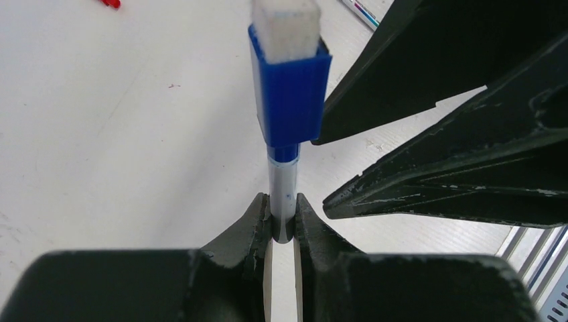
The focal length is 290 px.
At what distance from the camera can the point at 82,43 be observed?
28.7 centimetres

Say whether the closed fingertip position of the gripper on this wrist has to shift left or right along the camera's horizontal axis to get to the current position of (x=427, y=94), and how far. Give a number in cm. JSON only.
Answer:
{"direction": "right", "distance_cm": 5.8}

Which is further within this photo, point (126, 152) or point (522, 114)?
point (126, 152)

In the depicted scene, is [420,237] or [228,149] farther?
[420,237]

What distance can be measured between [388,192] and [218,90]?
0.799 ft

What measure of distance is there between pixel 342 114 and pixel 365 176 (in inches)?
1.25

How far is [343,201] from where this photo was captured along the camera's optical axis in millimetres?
106

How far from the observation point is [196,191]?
304 mm

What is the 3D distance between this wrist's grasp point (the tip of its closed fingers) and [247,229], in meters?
0.056

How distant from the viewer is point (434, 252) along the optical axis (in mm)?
331

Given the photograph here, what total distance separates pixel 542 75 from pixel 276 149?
0.062 m

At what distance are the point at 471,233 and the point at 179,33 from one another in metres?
0.390

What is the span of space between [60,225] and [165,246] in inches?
4.19

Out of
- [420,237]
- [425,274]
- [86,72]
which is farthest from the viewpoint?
[420,237]

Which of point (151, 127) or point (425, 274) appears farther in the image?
point (151, 127)

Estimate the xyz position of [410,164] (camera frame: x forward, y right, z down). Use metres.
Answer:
(0.089, 0.038, 0.000)

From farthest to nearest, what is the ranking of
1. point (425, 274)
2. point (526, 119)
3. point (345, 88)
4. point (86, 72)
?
point (86, 72) > point (345, 88) > point (526, 119) > point (425, 274)

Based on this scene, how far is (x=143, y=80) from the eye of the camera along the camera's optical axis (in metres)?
0.294

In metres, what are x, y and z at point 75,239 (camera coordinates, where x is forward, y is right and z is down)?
(0.294, -0.218, 0.077)

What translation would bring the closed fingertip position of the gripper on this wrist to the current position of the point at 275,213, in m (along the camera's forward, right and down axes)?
(-0.039, -0.003, 0.000)

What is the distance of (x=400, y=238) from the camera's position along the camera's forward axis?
12.85 inches

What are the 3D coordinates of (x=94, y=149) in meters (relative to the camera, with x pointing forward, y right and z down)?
(0.293, -0.196, -0.015)

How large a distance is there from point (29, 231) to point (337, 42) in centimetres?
37.3

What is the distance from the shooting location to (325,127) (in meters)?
0.125

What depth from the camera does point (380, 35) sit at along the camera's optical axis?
101 mm

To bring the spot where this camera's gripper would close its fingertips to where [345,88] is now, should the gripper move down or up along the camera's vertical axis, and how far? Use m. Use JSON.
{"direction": "up", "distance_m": 0.047}

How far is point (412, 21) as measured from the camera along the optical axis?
3.53 inches
